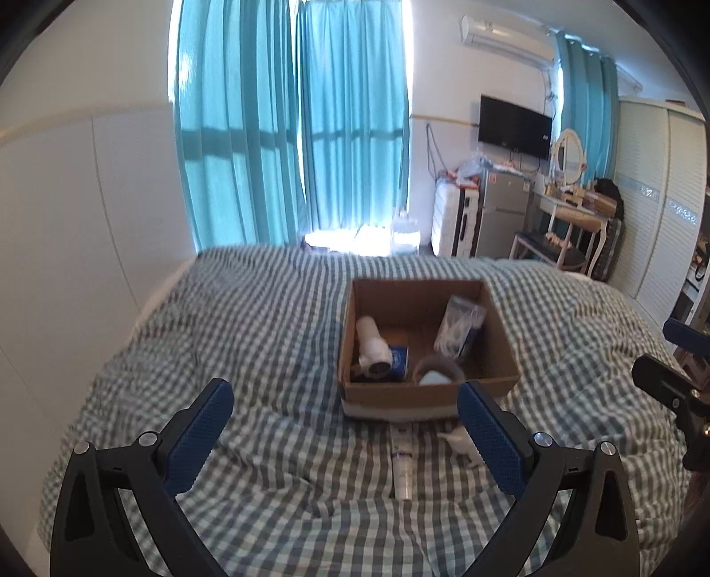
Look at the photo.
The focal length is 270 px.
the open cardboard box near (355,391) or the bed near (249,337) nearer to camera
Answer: the open cardboard box
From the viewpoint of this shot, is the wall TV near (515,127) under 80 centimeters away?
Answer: no
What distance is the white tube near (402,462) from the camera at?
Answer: about 28.9 centimeters
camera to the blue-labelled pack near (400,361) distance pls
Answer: about 38.9 centimeters
